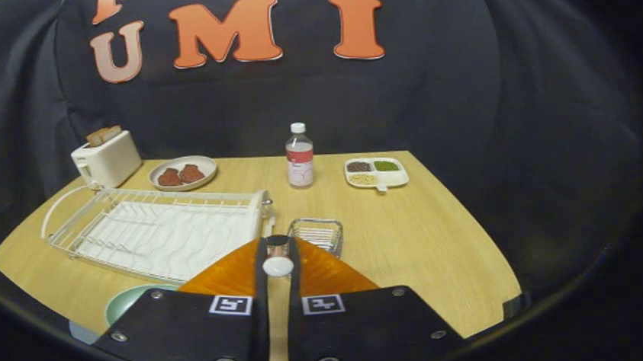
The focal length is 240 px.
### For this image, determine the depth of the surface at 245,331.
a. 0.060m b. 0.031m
a

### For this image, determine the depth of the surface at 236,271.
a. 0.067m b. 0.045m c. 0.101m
c

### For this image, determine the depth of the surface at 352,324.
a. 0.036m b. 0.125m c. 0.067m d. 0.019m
c

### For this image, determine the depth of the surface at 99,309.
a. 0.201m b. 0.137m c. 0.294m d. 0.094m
a

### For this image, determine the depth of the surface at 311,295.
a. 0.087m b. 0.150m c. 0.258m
a

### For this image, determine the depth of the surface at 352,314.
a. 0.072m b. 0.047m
a

